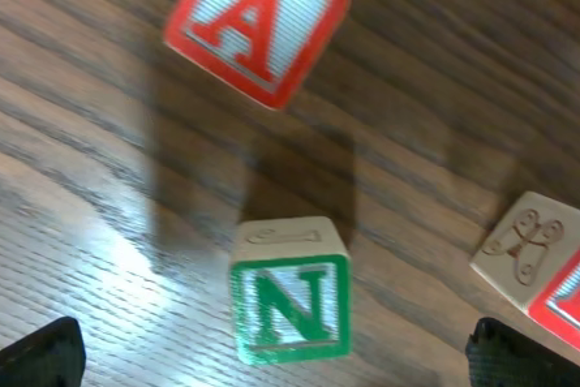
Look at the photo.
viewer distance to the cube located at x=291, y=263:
0.102 m
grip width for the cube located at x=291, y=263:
0.028 m
